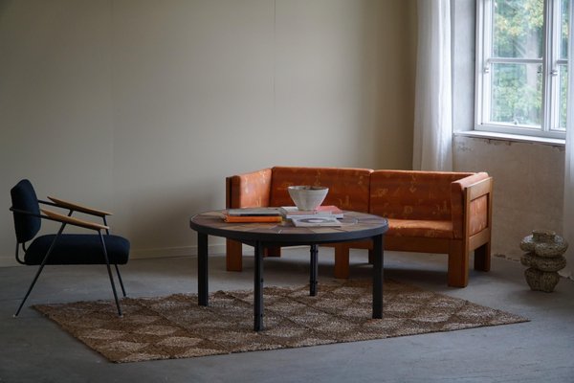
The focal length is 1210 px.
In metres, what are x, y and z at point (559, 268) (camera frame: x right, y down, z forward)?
(1.79, 0.51, 7.97)

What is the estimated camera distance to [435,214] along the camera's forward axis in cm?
887

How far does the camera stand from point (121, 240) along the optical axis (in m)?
7.35

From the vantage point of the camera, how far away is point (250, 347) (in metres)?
6.34

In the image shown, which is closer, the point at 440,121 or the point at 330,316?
the point at 330,316

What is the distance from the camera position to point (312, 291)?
7.80 m

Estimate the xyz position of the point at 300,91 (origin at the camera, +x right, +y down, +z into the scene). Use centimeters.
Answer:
(11, -83, 1007)

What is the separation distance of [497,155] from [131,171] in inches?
113

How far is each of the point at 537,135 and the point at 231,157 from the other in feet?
7.97

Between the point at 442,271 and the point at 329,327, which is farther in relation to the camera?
the point at 442,271

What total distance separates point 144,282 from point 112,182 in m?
1.27

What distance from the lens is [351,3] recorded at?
10.2 metres

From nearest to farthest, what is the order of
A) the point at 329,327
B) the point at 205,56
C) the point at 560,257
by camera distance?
the point at 329,327, the point at 560,257, the point at 205,56

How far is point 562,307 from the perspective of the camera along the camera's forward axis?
749 centimetres

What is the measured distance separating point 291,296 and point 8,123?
265 centimetres

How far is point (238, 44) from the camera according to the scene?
31.9 ft

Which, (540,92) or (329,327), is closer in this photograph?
(329,327)

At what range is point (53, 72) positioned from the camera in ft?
29.7

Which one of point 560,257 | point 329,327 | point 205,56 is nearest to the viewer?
point 329,327

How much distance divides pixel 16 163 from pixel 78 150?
486mm

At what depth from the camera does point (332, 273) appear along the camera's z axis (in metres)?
8.73

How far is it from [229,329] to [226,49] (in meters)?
3.48

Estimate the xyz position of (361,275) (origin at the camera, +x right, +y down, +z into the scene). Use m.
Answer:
(0.53, 0.60, 8.68)
